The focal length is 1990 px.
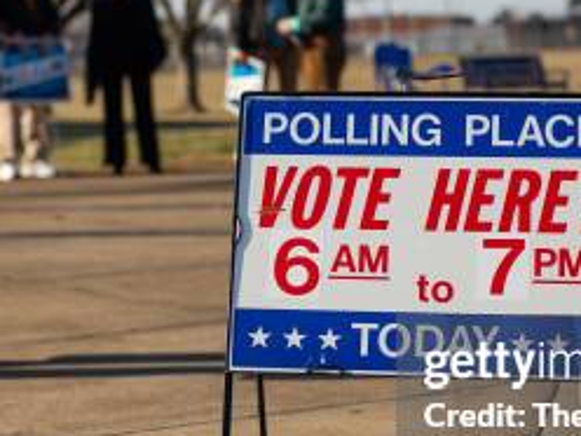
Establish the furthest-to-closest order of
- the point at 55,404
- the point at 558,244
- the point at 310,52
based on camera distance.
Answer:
1. the point at 310,52
2. the point at 55,404
3. the point at 558,244

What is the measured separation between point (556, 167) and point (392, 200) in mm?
377

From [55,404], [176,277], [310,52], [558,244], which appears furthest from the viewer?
[310,52]

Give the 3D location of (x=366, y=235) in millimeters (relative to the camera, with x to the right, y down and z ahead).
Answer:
(172, 40, 4498)

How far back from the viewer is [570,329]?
4.37m

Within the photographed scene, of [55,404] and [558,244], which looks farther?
[55,404]

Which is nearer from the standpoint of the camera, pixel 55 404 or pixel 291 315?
pixel 291 315

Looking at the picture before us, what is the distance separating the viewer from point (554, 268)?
173 inches

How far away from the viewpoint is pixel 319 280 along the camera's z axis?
4473 millimetres

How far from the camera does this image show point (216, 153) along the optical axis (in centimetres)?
1957

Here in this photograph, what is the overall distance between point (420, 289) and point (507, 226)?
0.79ft

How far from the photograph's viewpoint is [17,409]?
643 cm

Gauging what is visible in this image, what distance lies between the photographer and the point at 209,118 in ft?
110

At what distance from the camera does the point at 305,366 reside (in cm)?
445

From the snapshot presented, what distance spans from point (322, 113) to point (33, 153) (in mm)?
12726

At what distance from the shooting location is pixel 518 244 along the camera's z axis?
443 cm

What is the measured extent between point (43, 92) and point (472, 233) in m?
12.5

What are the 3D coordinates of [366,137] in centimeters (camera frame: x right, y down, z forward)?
(17, -18, 450)

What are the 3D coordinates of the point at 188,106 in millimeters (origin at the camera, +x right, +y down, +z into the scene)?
(-2005, -2189, 39081)

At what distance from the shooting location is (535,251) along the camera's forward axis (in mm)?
4417

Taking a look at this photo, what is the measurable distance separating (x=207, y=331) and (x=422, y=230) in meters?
3.59

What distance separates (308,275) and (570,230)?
1.95 feet
